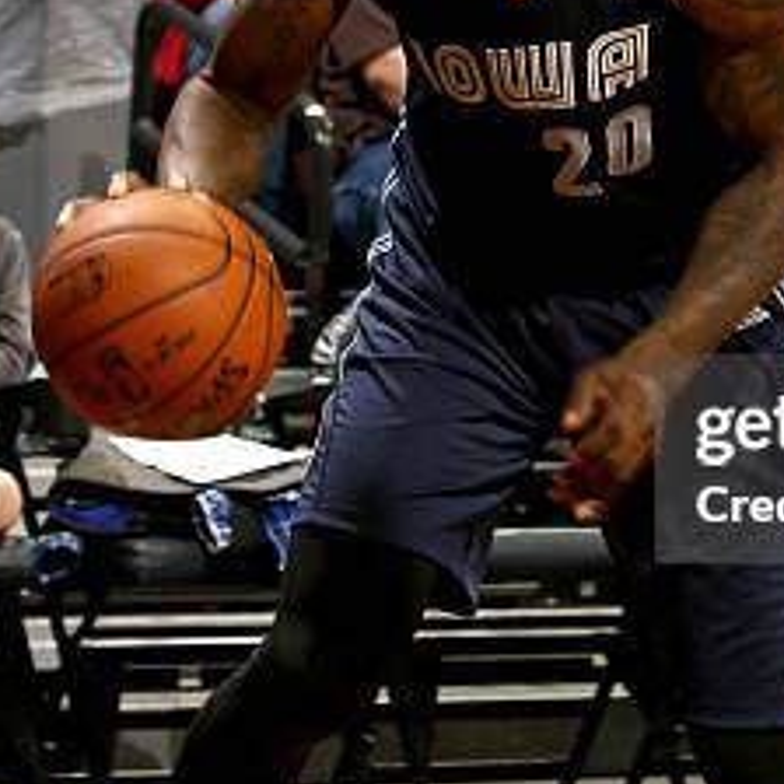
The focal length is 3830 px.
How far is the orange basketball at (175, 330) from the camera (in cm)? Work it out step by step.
Endpoints: (32, 313), (288, 313)
True span ≈ 28.8 cm
Span in pixels = 288 - 32 = 256 px
Distance from the camera = focal length × true span / span in pixels = 3830 × 28.8 / 256 = 430.9 cm
